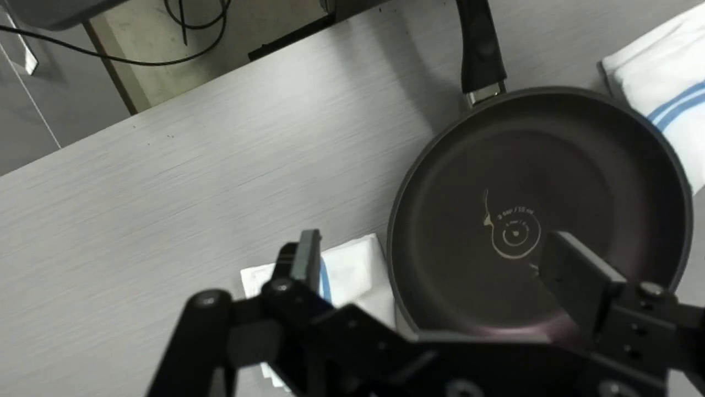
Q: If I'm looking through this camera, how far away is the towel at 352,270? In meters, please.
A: 0.456 meters
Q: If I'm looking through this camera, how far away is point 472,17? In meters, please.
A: 0.340 meters
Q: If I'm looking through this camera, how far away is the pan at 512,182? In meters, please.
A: 0.444 meters
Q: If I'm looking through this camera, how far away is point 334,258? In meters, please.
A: 0.460 meters
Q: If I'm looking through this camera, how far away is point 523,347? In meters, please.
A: 0.096 meters
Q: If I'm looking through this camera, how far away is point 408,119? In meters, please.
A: 0.436 meters
